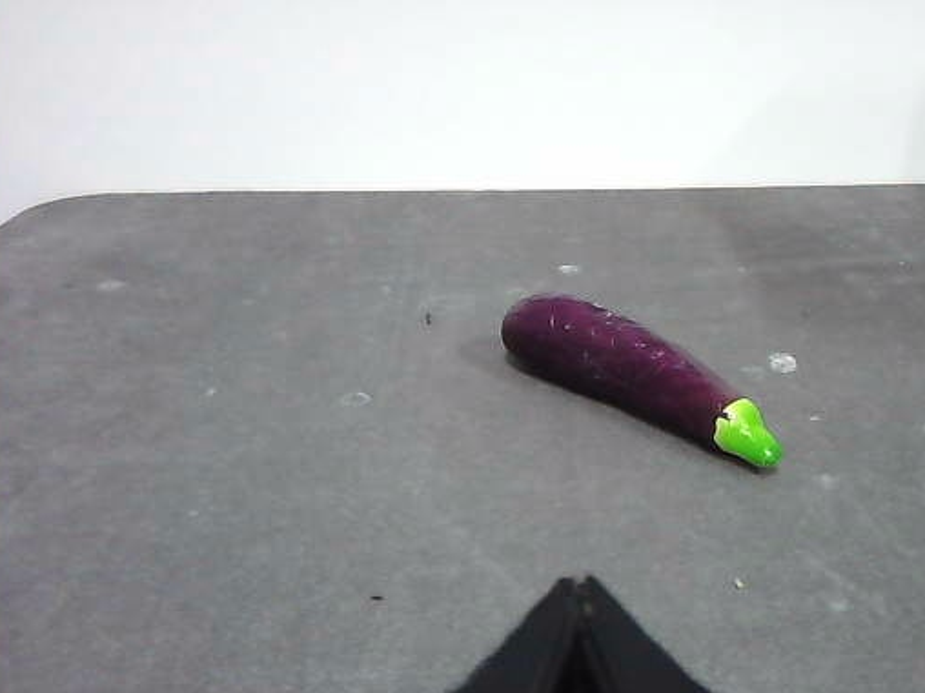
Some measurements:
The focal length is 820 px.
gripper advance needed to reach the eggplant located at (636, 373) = 27.8 cm
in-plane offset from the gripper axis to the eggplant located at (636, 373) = right by 2.8 cm, down by 3.9 cm
